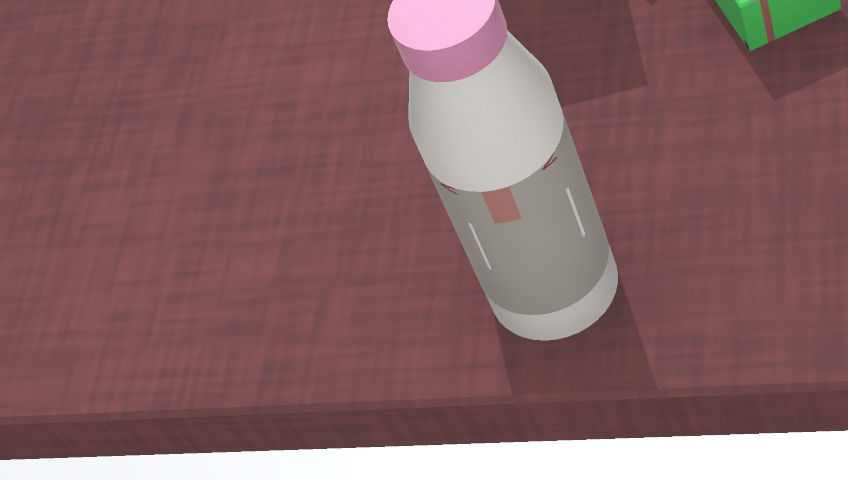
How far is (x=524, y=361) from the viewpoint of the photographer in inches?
22.24

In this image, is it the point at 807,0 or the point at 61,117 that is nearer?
the point at 807,0

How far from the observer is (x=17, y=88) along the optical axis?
710mm

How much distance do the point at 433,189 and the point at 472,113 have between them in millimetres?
133

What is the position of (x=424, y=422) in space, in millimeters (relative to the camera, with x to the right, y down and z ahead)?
(0, 59, 576)

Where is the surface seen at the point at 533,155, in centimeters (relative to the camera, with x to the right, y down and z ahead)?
(3.1, -2.4, 50.1)

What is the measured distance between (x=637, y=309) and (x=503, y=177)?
8.7 centimetres

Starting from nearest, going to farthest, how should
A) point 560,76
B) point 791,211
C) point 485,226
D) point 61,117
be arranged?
point 485,226 → point 791,211 → point 560,76 → point 61,117

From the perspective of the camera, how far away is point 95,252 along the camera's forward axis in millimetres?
646

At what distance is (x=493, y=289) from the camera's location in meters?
0.553

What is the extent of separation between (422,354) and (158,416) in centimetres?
9.3

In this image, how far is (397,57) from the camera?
25.98 inches

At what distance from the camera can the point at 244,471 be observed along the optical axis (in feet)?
5.065

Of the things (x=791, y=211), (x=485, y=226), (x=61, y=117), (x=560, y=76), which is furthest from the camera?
(x=61, y=117)

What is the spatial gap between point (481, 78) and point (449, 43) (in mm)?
18

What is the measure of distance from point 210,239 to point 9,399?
89mm

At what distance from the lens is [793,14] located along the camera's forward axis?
606 mm

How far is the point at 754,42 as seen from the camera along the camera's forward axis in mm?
610

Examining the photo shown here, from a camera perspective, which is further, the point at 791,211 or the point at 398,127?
the point at 398,127

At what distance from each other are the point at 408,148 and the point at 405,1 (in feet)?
0.502

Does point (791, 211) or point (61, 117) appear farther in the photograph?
point (61, 117)

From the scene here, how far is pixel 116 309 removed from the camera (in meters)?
0.627

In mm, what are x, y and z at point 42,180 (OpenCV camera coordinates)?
(-145, -23, 676)
